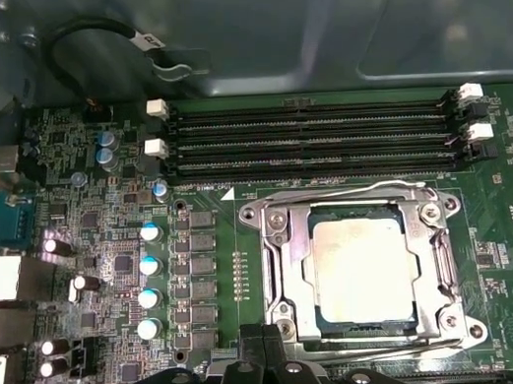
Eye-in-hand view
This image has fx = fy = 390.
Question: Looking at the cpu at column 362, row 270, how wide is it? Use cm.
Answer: 4.5 cm.

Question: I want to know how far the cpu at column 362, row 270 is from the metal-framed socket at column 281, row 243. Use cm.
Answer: 3.6 cm.

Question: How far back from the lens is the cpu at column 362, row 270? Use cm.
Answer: 16.6 cm.

